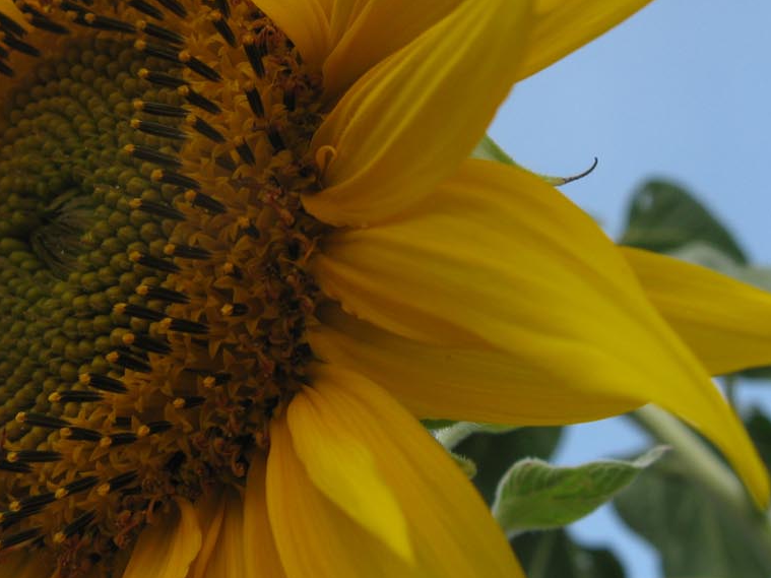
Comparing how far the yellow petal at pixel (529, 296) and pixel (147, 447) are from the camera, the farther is pixel (147, 447).
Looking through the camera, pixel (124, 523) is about 400 mm away.
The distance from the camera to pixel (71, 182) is 421 mm.
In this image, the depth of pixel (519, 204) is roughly 340 mm.
